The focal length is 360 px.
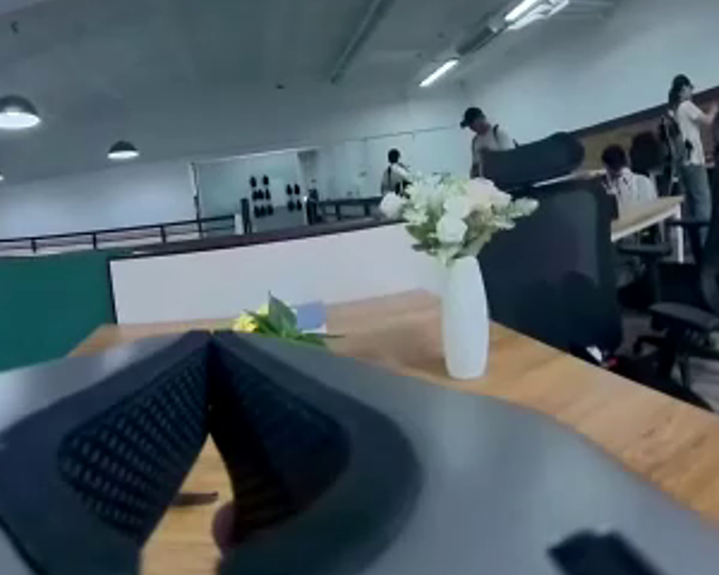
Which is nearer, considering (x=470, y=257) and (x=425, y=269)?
(x=470, y=257)

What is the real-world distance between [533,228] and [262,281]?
0.86 metres

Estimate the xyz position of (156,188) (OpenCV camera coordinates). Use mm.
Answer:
(-2694, -1246, 4264)

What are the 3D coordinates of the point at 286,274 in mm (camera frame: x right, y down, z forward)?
(-212, -35, 1099)

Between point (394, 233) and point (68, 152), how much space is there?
517.0 centimetres

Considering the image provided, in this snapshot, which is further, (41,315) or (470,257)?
(41,315)

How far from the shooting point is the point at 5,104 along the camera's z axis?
1.76m

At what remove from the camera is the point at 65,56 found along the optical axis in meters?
2.61

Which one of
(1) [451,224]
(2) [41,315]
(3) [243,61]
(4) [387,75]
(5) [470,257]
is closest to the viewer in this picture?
(1) [451,224]

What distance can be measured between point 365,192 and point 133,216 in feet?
10.97

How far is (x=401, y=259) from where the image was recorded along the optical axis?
3.928 ft

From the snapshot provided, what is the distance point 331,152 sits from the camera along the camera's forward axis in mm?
5033

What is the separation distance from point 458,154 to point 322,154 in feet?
7.01

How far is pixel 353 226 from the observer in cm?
113.8

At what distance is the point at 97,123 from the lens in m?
3.79

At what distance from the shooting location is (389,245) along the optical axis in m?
1.17

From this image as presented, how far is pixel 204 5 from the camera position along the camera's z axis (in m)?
2.77

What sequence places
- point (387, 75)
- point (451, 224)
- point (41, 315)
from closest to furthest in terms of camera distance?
point (451, 224) < point (41, 315) < point (387, 75)

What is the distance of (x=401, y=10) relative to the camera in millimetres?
3903

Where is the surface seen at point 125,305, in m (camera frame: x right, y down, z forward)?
(-0.678, 0.096, 0.966)

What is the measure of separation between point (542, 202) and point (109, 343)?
135.5 cm

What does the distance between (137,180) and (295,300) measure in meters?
4.32

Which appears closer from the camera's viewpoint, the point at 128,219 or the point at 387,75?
the point at 128,219
